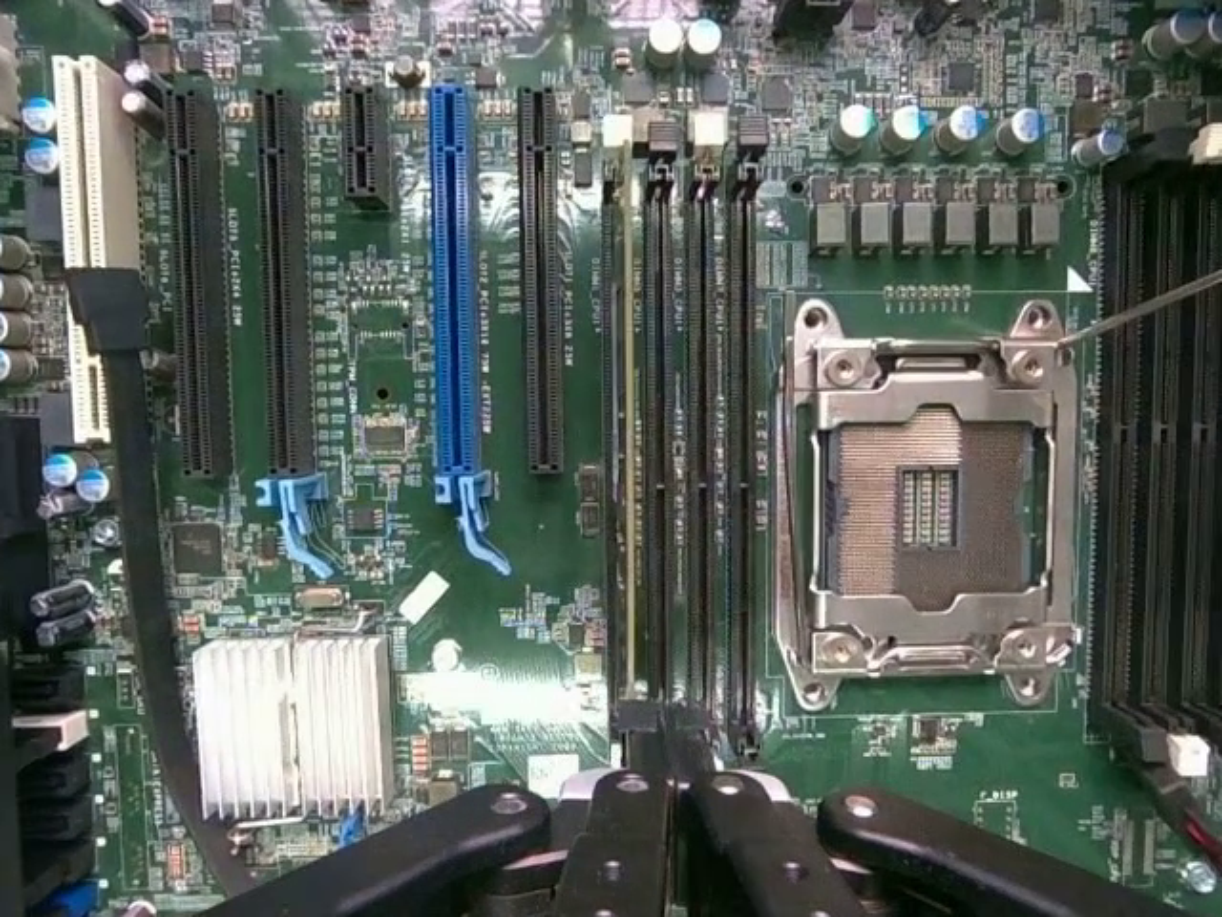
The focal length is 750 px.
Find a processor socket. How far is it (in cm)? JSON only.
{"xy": [940, 459], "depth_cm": 18.6}
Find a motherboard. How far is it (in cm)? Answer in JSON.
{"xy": [600, 352], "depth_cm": 18.5}
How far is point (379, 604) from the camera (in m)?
0.187
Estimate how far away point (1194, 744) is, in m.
0.177
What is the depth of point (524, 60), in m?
0.181
